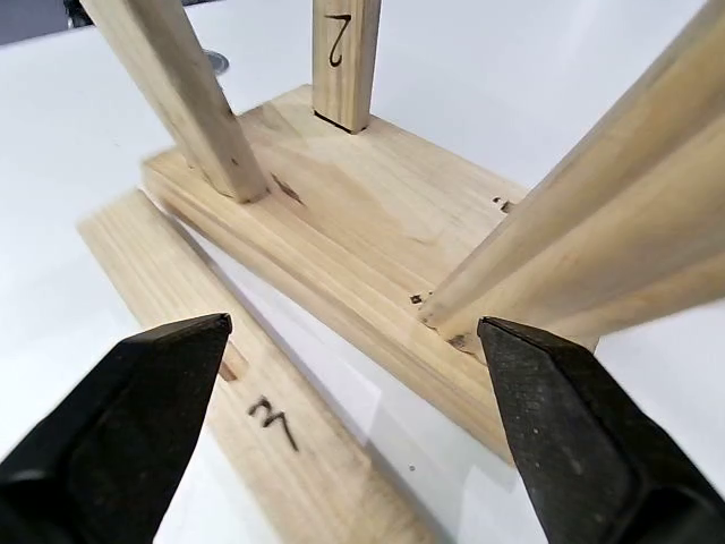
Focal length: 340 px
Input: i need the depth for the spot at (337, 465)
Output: about 12.7 cm
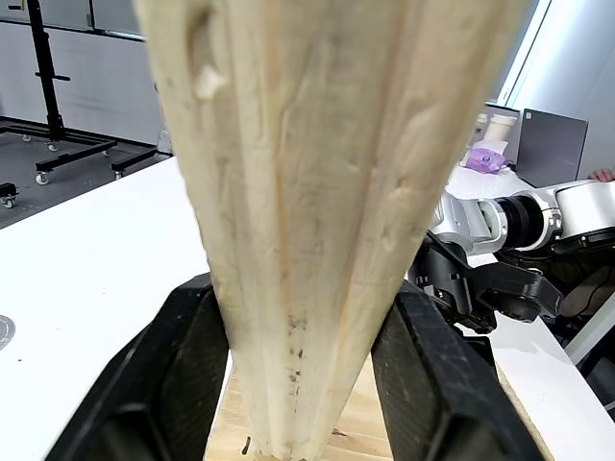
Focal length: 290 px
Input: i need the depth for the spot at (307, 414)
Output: about 9.6 cm
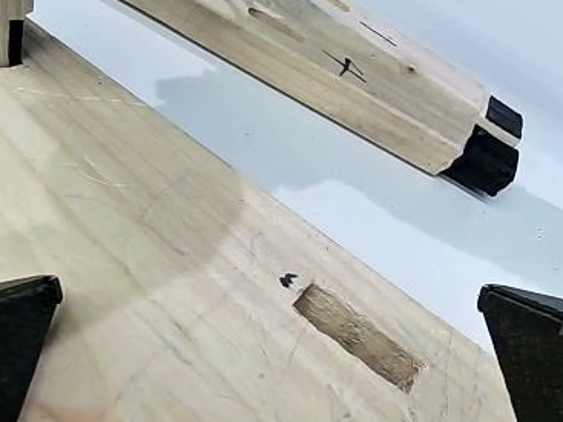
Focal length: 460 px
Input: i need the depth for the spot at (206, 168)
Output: about 13.3 cm
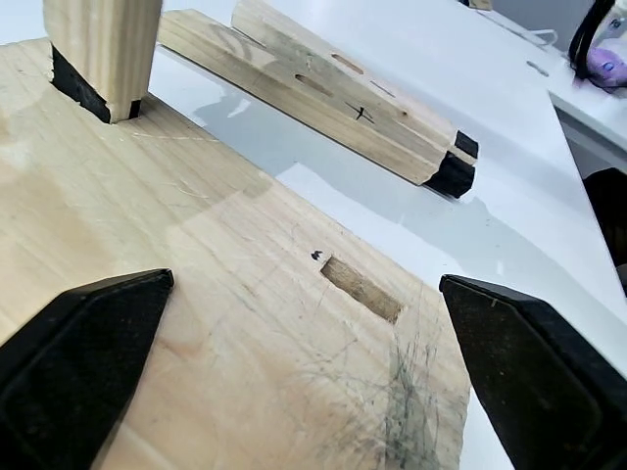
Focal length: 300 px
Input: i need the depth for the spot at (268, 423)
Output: about 8.7 cm
